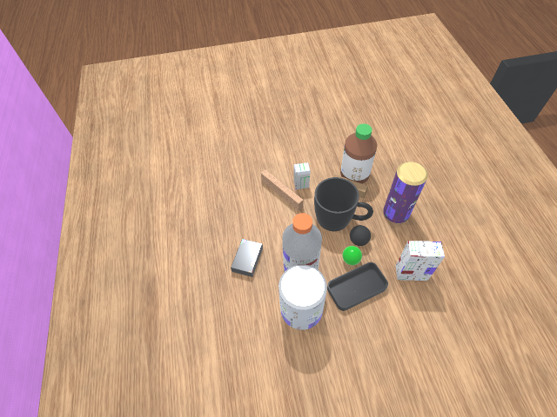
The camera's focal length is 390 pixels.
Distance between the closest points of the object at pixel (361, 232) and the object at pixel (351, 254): 8 millimetres
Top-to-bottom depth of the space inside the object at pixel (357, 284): 13 millimetres
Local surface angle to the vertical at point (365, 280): 90°
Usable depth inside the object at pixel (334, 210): 77 millimetres
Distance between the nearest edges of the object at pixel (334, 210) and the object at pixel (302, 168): 47 millimetres
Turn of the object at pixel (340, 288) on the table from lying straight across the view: 26°
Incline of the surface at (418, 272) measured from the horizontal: 90°
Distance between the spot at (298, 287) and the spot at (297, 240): 71 millimetres
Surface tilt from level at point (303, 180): 90°
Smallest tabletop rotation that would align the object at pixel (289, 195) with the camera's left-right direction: 46°
